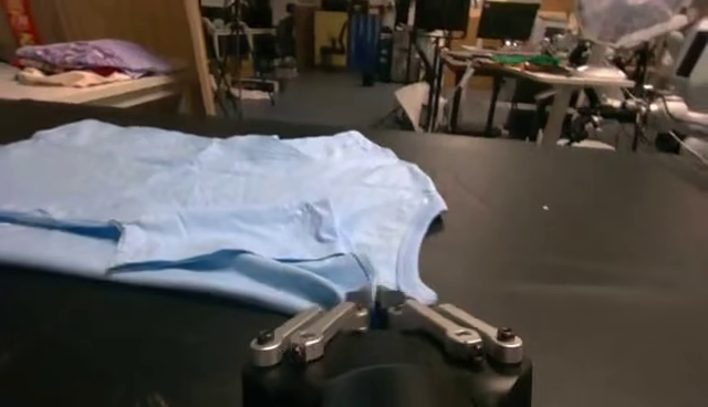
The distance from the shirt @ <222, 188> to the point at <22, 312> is 0.192 m.
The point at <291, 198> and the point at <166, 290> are 0.147 m apart.
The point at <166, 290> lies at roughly 0.259 m from the camera.
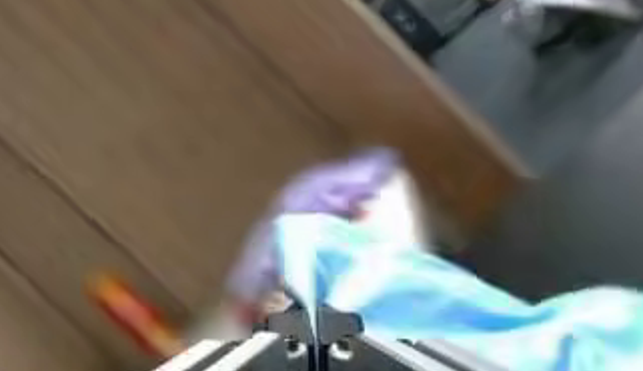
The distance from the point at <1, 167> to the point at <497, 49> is 3.819 m.
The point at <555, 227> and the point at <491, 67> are 4.061 m apart.
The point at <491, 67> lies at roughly 4.372 m from the camera.
